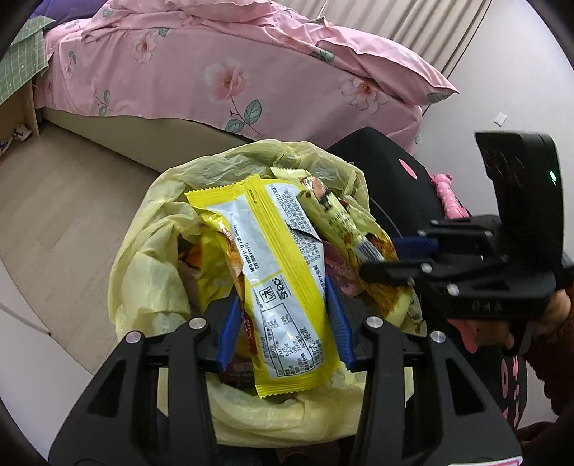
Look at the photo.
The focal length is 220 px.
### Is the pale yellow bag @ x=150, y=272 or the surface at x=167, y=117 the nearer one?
the pale yellow bag @ x=150, y=272

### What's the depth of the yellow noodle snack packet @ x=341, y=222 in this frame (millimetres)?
152 mm

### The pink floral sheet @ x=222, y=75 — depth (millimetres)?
423 mm

